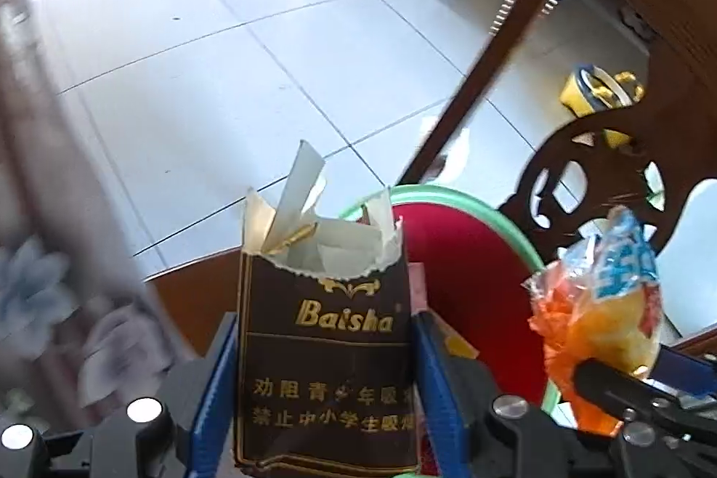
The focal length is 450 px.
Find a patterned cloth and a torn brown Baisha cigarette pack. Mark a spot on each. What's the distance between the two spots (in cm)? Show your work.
Patterned cloth: pixel (0, 290), depth ≈ 18.8 cm
Torn brown Baisha cigarette pack: pixel (323, 362), depth ≈ 10.3 cm
Gap in the image plane ≈ 17.5 cm
Depth gap = 18.8 - 10.3 = 8.5 cm
Distance = √(gap in the image plane² + depth gap²) = √(17.5² + 8.5²) = 19.5 cm
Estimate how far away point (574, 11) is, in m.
2.121
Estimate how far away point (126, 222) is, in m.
1.003
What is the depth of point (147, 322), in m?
0.212
